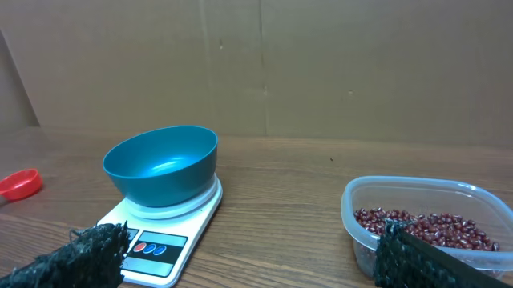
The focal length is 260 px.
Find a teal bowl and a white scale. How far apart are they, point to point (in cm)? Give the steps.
Teal bowl: pixel (159, 165), depth: about 45.5 cm
White scale: pixel (166, 229), depth: about 34.3 cm
Difference across the image: about 9.1 cm
Depth difference = 45.5 - 34.3 = 11.2 cm
Distance = sqrt(difference across the image^2 + depth difference^2) = sqrt(9.1^2 + 11.2^2) = 14.4 cm
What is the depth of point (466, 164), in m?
0.468
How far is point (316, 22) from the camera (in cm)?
52.4
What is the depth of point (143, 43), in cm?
65.0
